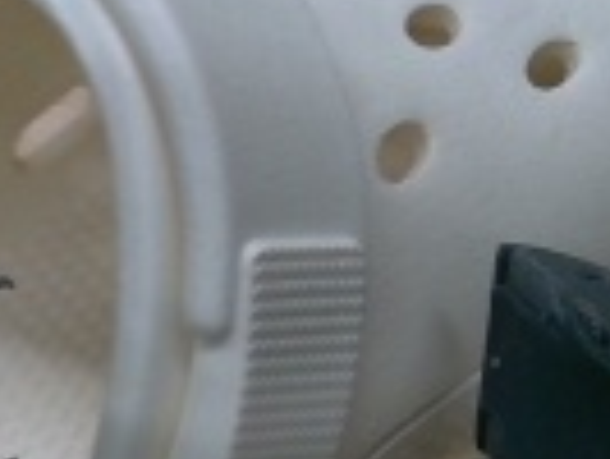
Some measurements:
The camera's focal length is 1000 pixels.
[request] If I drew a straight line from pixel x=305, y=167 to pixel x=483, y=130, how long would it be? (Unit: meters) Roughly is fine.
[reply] 0.04 m
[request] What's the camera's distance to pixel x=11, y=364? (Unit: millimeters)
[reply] 184 mm
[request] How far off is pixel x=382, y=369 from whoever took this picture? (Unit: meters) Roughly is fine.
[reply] 0.11 m
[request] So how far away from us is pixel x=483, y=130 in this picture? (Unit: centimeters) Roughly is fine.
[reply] 12 cm
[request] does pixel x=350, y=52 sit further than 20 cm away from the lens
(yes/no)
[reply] No
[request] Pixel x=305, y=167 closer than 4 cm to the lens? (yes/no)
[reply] No
